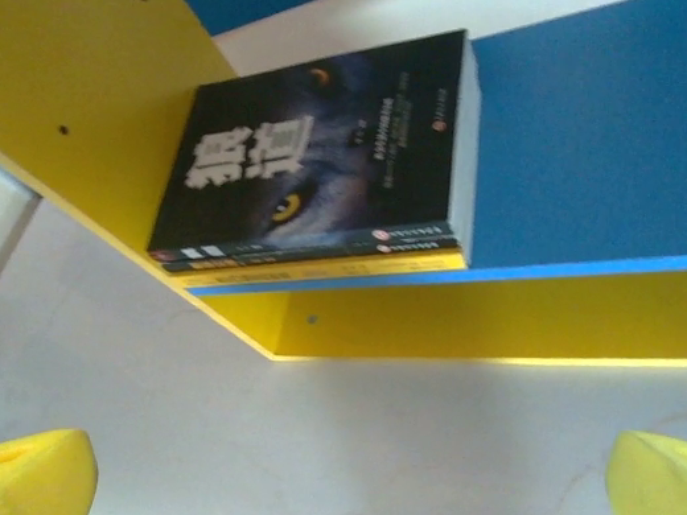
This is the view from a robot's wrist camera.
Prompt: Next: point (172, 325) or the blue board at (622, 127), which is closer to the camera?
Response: the blue board at (622, 127)

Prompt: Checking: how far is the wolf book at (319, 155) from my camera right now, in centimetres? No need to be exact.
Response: 32 centimetres

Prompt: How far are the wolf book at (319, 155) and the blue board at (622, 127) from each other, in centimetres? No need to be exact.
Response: 17 centimetres

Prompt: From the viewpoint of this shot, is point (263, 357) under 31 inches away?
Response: yes

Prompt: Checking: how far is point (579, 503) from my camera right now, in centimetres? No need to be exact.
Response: 32 centimetres

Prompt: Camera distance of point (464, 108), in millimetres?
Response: 302 millimetres

